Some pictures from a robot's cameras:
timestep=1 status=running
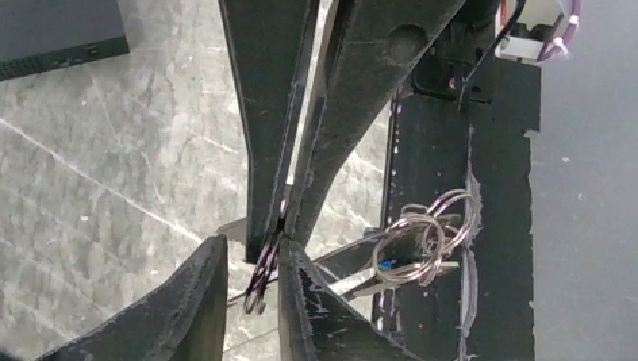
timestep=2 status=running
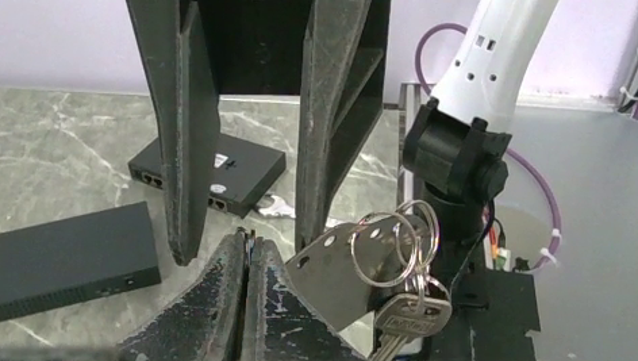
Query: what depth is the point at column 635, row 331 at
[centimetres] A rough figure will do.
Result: 53 centimeters
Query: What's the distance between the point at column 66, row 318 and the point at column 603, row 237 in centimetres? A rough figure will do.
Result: 54 centimeters
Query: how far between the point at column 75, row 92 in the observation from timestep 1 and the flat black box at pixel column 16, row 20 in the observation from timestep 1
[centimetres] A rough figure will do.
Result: 7 centimeters
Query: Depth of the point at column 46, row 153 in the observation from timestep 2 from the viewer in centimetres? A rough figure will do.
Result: 73 centimeters
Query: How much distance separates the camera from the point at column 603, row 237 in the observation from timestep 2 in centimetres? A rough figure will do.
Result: 62 centimeters
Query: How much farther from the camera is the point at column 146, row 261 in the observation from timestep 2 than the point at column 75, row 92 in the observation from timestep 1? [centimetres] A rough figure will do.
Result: 9 centimeters
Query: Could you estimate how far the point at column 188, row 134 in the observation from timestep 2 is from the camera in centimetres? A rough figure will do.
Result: 16 centimeters
